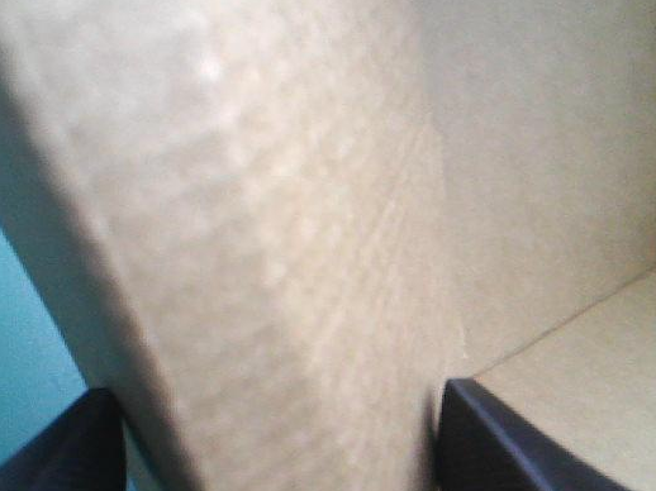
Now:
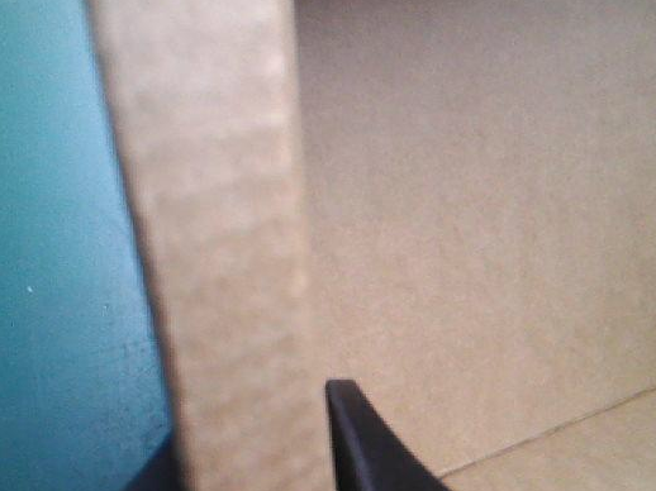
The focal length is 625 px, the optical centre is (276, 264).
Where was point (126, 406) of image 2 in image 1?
hidden
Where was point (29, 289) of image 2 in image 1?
out of view
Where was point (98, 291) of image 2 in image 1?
[24, 328]
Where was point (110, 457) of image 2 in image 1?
out of view
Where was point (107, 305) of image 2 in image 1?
[35, 341]
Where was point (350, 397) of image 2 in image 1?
on the gripper
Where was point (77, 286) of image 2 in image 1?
[2, 325]
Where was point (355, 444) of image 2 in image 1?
on the gripper
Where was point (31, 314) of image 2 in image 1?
out of view
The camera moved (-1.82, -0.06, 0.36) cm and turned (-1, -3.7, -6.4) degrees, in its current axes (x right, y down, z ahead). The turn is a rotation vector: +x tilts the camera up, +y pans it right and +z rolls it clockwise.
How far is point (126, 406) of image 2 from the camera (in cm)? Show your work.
In image 1: hidden, so can't triangulate
Estimated depth ≈ 33.1 cm
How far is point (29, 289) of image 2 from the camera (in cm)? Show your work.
In image 1: out of view, so can't triangulate
Estimated depth ≈ 34.1 cm
